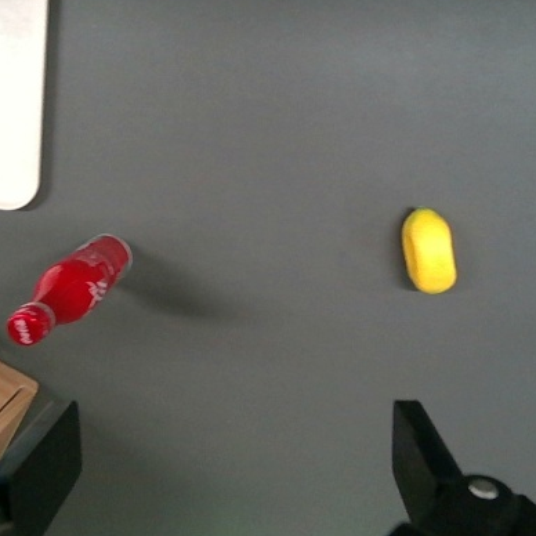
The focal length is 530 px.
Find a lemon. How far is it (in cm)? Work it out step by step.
Position in the image: (427, 241)
Endpoints: (421, 207), (435, 293)
Apparent size = √((435 - 421)² + (293 - 207)²) = 87 px
True size ≈ 8.4 cm
Distance from the camera = focal length × true size / apparent size = 530 × 8.4 / 87 = 51.2 cm
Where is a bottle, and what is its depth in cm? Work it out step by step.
Position in the image: (78, 282)
Endpoints: (48, 269), (89, 310)
Apparent size = √((89 - 48)² + (310 - 269)²) = 58 px
True size ≈ 4.9 cm
Distance from the camera = focal length × true size / apparent size = 530 × 4.9 / 58 = 44.8 cm
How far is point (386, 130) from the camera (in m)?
0.524
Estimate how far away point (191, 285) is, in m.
0.568
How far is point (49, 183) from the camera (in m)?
0.547
